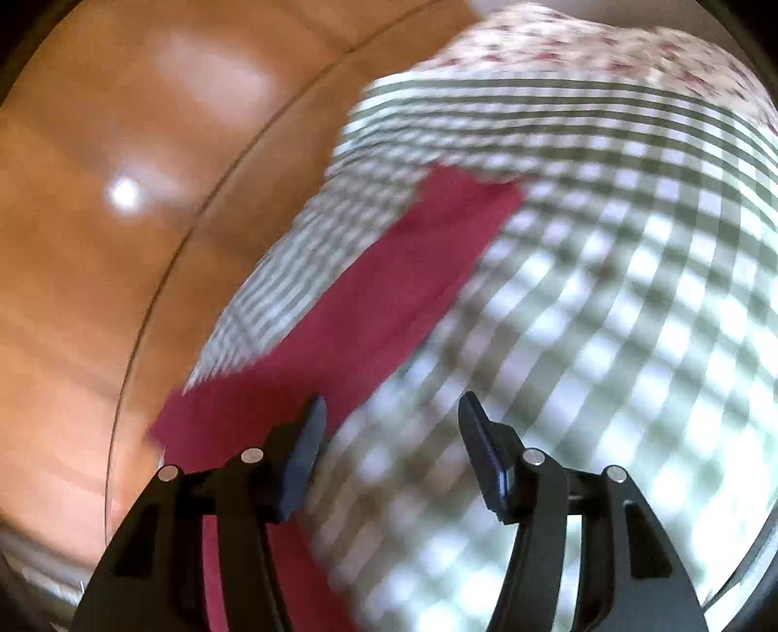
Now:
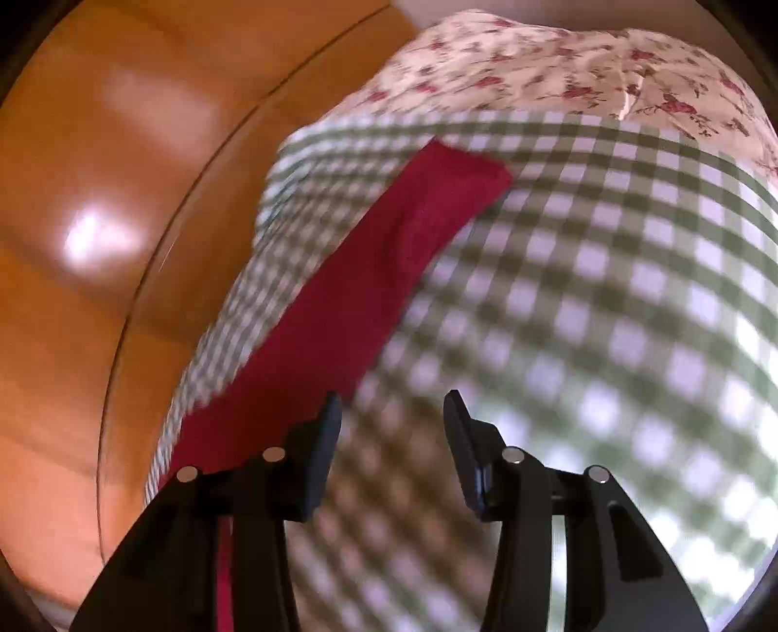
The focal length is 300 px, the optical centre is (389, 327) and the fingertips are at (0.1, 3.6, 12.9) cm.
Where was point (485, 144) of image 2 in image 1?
[550, 94]
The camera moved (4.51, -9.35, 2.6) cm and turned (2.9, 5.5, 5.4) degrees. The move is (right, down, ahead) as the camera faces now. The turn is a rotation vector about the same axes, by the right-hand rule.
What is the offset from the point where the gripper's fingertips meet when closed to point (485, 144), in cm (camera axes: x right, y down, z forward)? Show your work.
Same point in image 1: (550, 94)
Lens distortion: too large to triangulate
Estimated depth ≈ 20.3 cm
Right of the camera ≈ 7.8 cm
Down from the camera ≈ -14.9 cm
From the fingertips = (right, down, depth) - fingertips = (7.8, -14.9, 20.3) - (0.1, 3.6, 12.9) = (7.7, -18.5, 7.4) cm
Between the fingers? no
